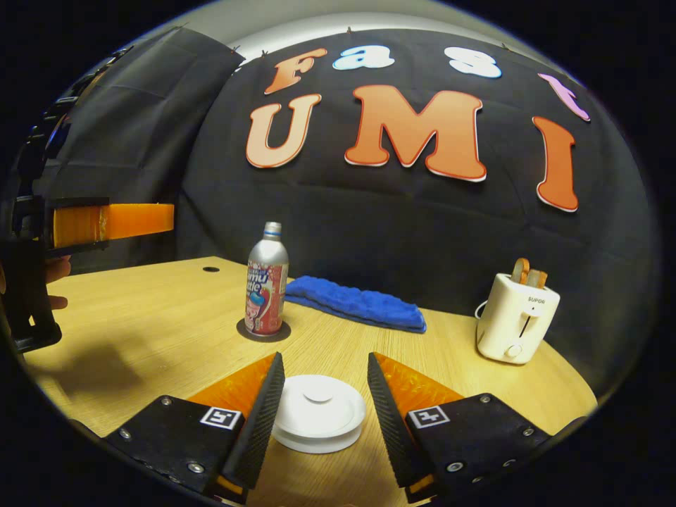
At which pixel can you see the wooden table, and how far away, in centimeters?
(153, 331), 25.2 centimeters

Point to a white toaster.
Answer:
(515, 320)

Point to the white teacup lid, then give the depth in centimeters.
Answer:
(318, 412), 12.8 centimeters

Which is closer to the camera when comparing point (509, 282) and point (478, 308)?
point (509, 282)

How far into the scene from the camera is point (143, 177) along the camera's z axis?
0.609 metres

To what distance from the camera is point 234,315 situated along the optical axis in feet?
1.286

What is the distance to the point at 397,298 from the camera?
607 millimetres

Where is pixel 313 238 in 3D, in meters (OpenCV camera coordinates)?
(-0.073, -0.051, 0.659)

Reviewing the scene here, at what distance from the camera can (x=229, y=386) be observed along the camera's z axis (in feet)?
0.293

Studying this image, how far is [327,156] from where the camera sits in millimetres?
607

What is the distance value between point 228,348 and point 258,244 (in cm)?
18.7

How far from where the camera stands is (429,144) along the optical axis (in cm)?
49.0

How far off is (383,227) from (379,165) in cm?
19.0

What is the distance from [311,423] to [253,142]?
35.72 inches

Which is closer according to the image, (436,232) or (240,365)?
(240,365)

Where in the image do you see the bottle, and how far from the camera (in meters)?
(265, 286), 0.322 meters

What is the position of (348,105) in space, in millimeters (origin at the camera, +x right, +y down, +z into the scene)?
(44, -527, 560)

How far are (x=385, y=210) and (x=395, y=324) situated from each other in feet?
1.070

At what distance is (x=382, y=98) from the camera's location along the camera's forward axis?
0.515 metres

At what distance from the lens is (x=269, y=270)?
1.042 ft

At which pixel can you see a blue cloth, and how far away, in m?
(357,303), 0.509 m

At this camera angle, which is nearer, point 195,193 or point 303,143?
point 303,143
